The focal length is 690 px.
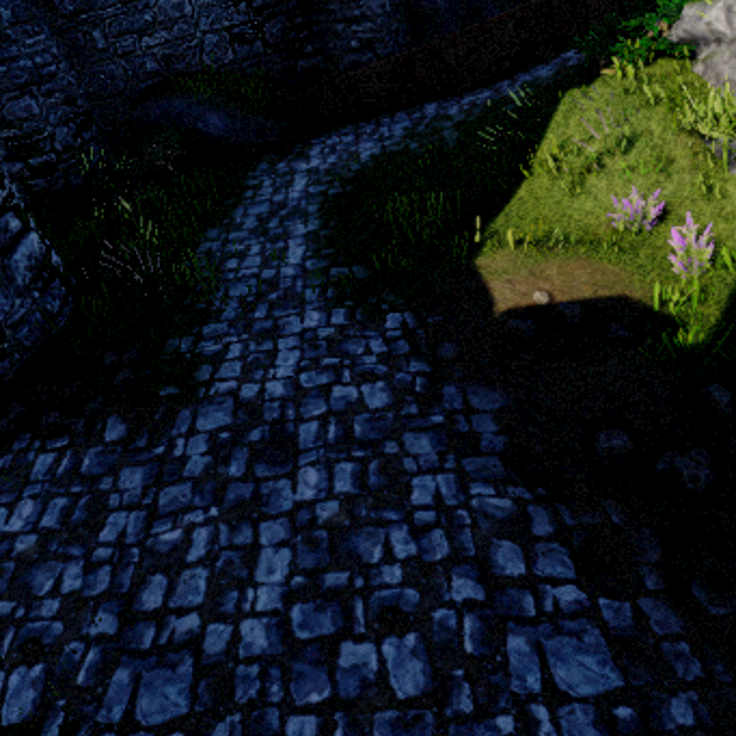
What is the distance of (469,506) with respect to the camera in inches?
233

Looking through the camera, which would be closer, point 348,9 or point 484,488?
point 484,488

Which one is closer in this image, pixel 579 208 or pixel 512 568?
pixel 512 568

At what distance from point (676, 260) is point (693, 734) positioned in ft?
17.6

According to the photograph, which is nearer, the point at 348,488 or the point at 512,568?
the point at 512,568

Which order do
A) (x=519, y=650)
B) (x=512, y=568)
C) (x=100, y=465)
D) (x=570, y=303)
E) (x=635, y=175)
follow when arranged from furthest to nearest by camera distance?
(x=635, y=175)
(x=570, y=303)
(x=100, y=465)
(x=512, y=568)
(x=519, y=650)

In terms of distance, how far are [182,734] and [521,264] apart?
256 inches

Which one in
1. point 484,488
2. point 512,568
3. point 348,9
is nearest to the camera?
point 512,568

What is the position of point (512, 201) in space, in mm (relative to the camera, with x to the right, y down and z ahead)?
(2094, -2492, 10309)

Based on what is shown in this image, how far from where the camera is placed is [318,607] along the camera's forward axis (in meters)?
5.41

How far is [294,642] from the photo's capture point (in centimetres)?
518

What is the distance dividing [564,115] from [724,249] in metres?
3.72

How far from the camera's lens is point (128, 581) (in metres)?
5.78

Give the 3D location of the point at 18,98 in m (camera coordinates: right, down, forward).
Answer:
(-6.85, -5.28, 12.21)

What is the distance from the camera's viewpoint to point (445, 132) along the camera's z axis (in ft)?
40.3

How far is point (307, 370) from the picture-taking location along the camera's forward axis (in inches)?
301

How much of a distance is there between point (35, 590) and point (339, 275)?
5.00 m

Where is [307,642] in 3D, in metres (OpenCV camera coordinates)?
(-0.46, 1.90, 5.18)

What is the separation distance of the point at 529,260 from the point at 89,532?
6138mm

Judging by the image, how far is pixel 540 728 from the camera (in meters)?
4.60

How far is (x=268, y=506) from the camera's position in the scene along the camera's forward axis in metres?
6.20

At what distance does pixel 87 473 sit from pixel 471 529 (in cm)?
373

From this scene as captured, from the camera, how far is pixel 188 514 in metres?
6.19
